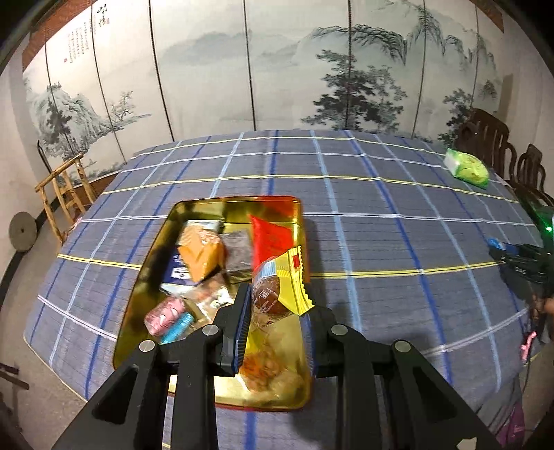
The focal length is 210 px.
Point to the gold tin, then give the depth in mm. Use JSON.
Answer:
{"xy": [239, 204], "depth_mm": 278}

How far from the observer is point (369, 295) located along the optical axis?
0.718 ft

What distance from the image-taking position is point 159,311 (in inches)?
7.04

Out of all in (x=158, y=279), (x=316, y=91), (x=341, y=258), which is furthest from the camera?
(x=316, y=91)

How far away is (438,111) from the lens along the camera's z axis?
0.89 meters

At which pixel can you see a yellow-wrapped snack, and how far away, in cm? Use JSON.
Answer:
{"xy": [277, 290], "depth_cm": 10.1}

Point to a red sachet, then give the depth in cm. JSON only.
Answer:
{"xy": [271, 239], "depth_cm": 24.4}

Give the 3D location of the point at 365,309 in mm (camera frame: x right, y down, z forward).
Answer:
(97, 81, 208)

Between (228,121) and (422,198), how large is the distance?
102.1 centimetres

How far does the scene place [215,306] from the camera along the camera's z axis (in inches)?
7.53

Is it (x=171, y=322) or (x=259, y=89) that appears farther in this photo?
(x=259, y=89)

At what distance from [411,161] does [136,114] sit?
1404 millimetres

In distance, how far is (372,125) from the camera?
997 millimetres

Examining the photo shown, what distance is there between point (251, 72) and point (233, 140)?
602 mm

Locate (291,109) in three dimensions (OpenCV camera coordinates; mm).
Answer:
(82, -652, 966)

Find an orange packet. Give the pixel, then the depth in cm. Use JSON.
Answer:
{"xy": [200, 256], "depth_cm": 21.6}

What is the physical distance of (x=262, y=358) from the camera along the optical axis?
0.16 metres

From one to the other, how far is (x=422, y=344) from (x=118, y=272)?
0.41 metres

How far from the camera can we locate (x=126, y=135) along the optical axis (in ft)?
3.40

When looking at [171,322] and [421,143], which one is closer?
[171,322]

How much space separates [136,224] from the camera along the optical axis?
0.33 metres
